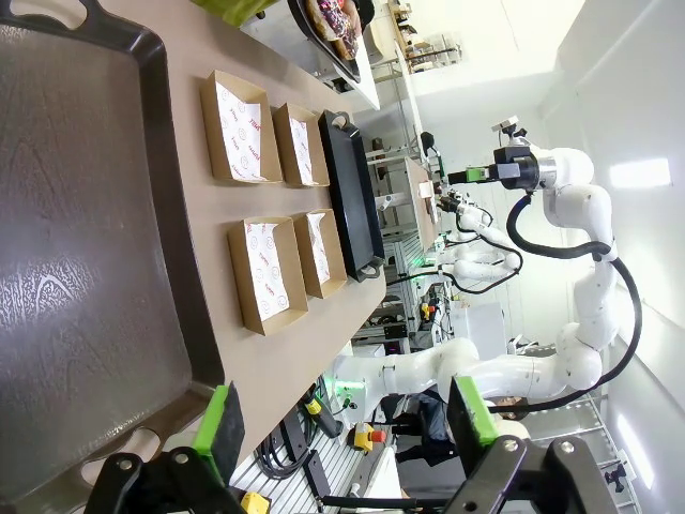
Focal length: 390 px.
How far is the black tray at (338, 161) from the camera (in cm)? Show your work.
Actual size ≈ 41.1 cm
Edge pixels: (336, 114), (367, 277)
Size in pixels = √((367 - 336)² + (277 - 114)²) = 166 px
Depth = focal length · actual size / size in pixels = 390 · 41.1 / 166 = 96.6 cm
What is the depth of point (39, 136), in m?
0.22
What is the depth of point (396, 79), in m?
3.69
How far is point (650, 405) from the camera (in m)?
2.50
